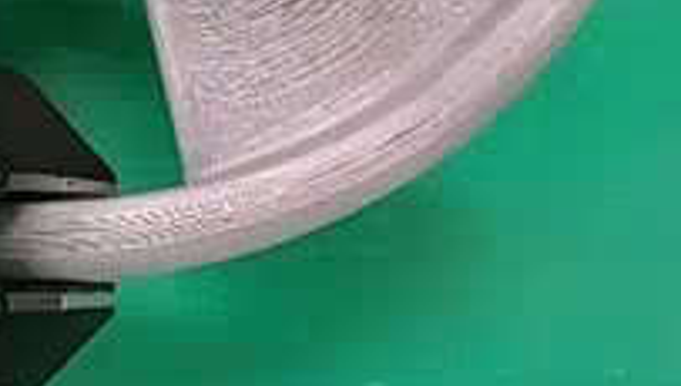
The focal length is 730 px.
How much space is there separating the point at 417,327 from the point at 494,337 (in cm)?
3.9

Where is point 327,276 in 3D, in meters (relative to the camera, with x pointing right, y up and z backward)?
(-0.004, -0.031, -0.263)

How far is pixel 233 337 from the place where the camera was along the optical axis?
0.242 m

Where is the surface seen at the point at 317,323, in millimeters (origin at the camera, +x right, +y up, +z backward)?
(-8, -47, -257)

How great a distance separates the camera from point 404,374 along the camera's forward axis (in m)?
0.269

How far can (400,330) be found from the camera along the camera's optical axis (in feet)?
0.891

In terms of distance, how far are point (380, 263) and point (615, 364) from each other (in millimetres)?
135

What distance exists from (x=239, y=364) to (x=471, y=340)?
9.7cm

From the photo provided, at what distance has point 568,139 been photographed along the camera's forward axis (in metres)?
0.336

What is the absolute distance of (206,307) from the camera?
24.1 centimetres

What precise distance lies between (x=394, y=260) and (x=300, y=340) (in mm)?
50

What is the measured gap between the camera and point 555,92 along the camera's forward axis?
33.9 centimetres

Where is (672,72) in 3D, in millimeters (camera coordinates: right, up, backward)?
(183, 67, -389)

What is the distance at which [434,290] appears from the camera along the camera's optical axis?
28.3 centimetres

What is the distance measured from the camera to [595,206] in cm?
33.7

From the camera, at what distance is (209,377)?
0.774ft

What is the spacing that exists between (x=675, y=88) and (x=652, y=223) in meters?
0.083
